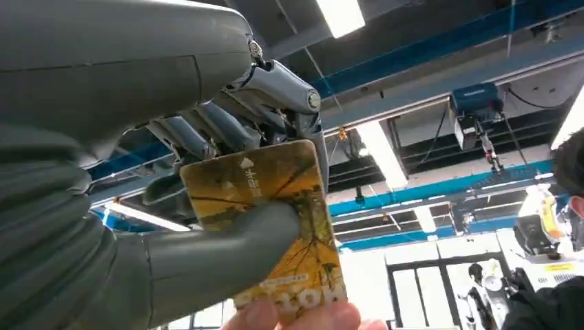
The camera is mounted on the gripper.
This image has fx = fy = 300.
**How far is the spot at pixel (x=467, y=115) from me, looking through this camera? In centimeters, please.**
The camera is 206.0 centimeters from the spot at pixel (x=467, y=115).

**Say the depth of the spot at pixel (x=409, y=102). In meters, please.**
It's roughly 2.634 meters from the lens.

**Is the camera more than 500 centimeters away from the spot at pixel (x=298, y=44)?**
No.

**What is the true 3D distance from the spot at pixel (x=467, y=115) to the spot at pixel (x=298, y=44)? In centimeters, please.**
138.1 centimeters

